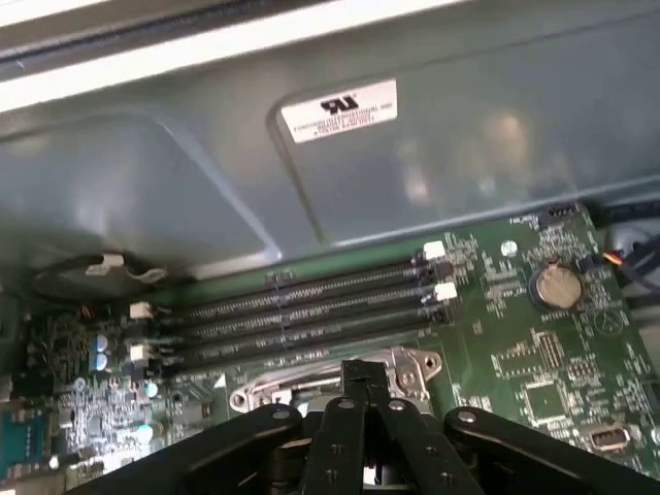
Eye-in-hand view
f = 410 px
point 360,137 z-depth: 0.121 metres
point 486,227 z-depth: 0.208 metres
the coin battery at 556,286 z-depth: 0.190 metres
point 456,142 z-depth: 0.134 metres
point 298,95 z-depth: 0.099 metres
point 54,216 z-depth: 0.137 metres
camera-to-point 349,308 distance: 0.202 metres
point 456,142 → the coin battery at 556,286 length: 0.100 metres
